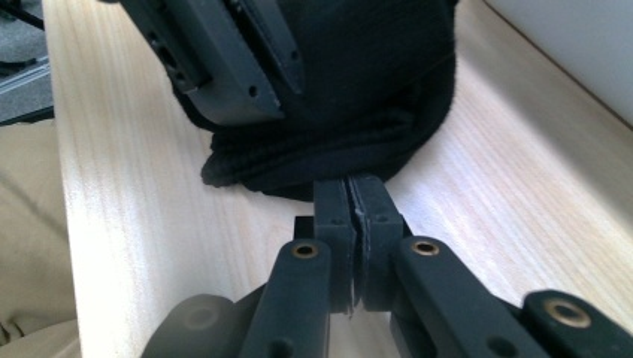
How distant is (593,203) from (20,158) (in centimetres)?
35.8

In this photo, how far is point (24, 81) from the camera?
3.565ft

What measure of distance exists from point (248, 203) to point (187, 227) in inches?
0.95

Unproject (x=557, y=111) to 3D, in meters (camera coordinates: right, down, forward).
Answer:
(0.093, -0.026, 0.124)

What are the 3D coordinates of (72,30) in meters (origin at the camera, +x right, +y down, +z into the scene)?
(-0.133, -0.081, 0.176)

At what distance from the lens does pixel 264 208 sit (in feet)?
0.394

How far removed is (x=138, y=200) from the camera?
5.00 inches

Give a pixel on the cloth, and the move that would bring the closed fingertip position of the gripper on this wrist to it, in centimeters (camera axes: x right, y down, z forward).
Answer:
[336, 140], offset (-0.2, -1.9, -0.8)

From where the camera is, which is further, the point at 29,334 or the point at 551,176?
the point at 29,334

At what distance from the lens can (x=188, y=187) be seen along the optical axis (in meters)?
0.127

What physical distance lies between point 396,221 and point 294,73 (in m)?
0.052

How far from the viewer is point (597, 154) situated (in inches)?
4.53

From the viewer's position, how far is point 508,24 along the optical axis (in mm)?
145

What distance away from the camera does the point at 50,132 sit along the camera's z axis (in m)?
0.278

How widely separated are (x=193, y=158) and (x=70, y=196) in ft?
0.172

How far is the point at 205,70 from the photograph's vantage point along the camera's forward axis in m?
0.079

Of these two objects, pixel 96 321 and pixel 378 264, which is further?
pixel 96 321
